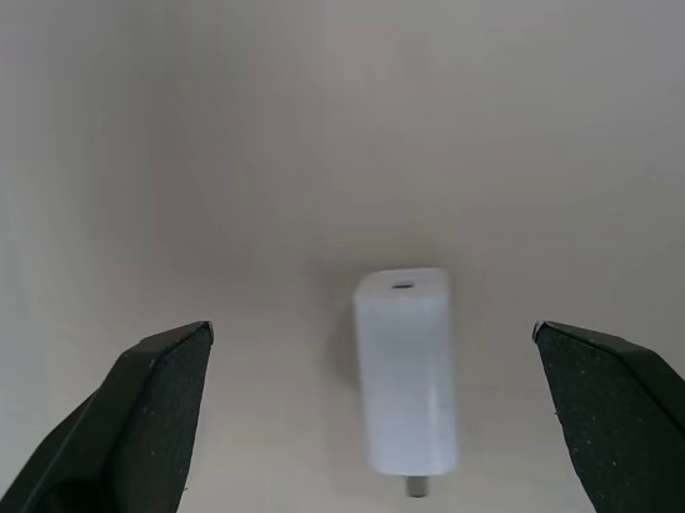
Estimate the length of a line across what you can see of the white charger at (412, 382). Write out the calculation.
Real span ≈ 2.2 cm
Edges: (360, 385), (452, 381)
Apparent span = sqrt((452 - 360)^2 + (385 - 381)^2) = 92 px
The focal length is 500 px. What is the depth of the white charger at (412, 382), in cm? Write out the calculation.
Depth = focal length * real span / apparent span = 500 * 2.2 / 92 = 12.0 cm
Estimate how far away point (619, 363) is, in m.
0.075
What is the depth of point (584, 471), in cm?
8.6
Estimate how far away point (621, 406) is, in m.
0.074
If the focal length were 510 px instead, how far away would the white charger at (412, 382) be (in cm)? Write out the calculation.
Depth = focal length * real span / apparent span = 510 * 2.2 / 92 = 12.2 cm
